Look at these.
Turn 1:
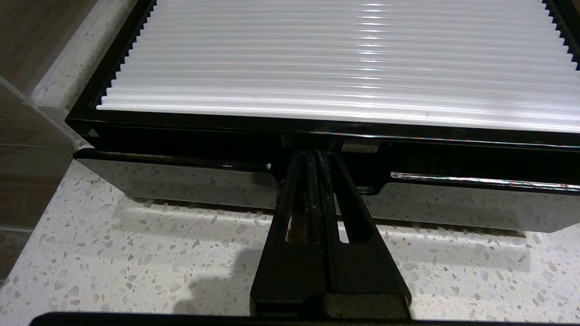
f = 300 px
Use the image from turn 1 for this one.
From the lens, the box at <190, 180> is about 13.1 cm away.
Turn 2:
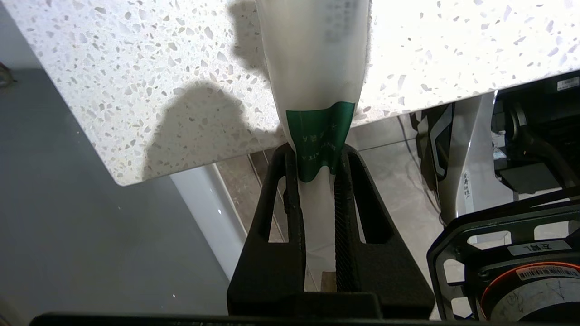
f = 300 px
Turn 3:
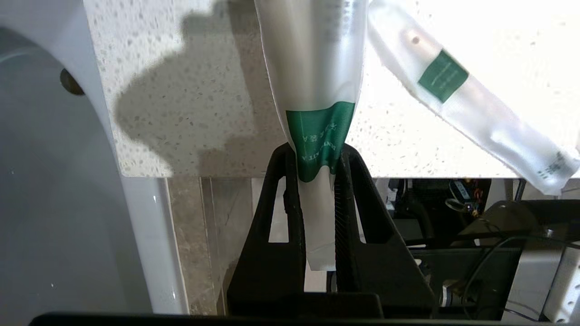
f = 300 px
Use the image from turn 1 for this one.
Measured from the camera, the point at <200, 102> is 11.9 cm away.
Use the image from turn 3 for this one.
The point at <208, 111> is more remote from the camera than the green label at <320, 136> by 12.2 cm.
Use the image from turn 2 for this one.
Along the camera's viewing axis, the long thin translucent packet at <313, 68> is 9.9 cm out.
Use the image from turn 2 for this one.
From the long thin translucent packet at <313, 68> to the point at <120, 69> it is 12.2 cm.
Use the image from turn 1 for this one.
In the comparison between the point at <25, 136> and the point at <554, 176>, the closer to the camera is the point at <554, 176>.
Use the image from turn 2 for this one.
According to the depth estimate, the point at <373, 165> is 111.4 cm from the camera.
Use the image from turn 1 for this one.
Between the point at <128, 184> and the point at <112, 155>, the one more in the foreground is the point at <112, 155>.
